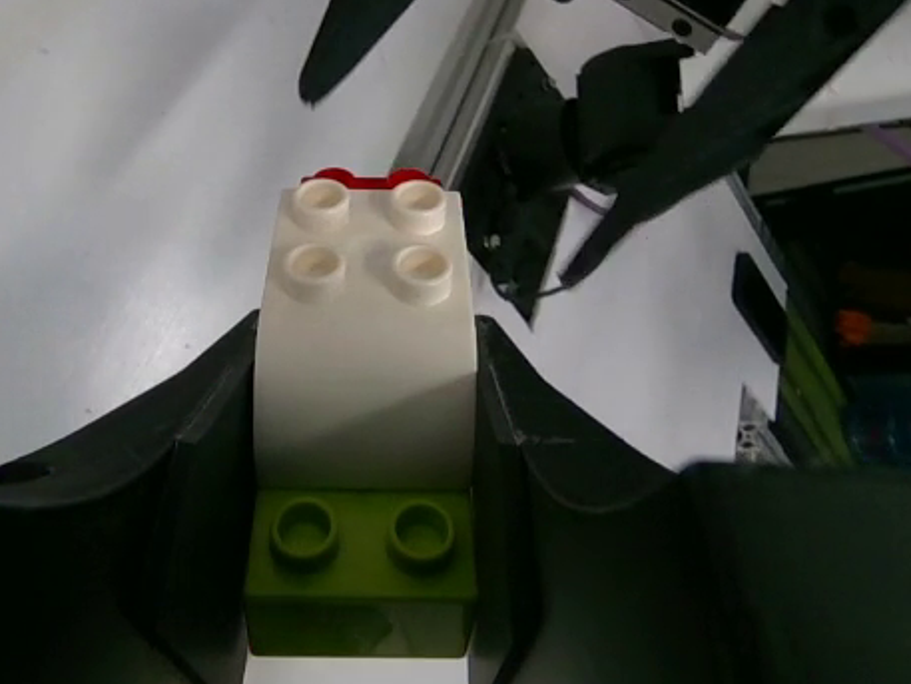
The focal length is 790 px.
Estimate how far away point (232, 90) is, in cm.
42.4
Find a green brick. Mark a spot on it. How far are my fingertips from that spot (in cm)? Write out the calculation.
Where the fingertips would meet: at (360, 334), depth ~ 14.9 cm
Green brick: at (355, 573), depth ~ 10.5 cm
Ahead = object depth - fingertip depth = 10.5 - 14.9 = -4.4 cm
Right of the fingertips ~ 0.1 cm
Down from the fingertips ~ 2.7 cm
Straight-line distance = sqrt(ahead**2 + right**2 + down**2) = sqrt((-4.4)**2 + 0.1**2 + 2.7**2) = 5.2 cm
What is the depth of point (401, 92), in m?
0.527
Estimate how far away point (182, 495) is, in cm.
8.7
